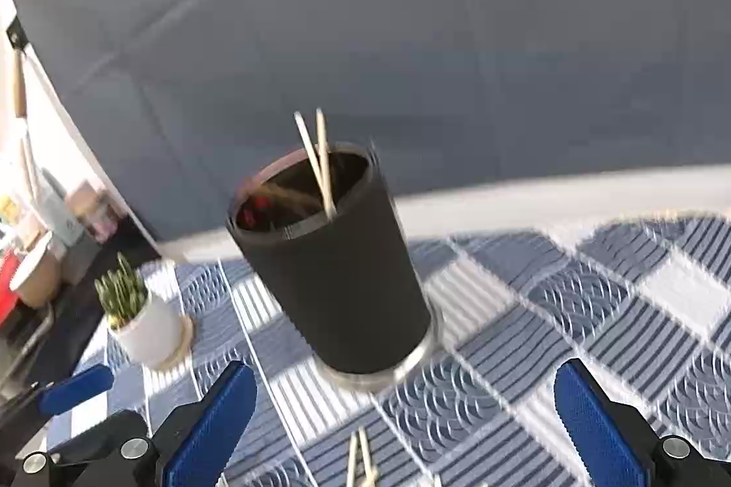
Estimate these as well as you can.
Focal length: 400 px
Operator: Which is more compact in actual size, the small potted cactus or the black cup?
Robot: The small potted cactus.
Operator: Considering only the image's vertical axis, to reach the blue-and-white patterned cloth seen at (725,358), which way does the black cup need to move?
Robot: Down.
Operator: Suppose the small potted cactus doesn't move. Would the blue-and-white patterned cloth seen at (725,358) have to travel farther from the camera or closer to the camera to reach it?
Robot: Farther.
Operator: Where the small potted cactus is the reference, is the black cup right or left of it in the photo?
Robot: Right.
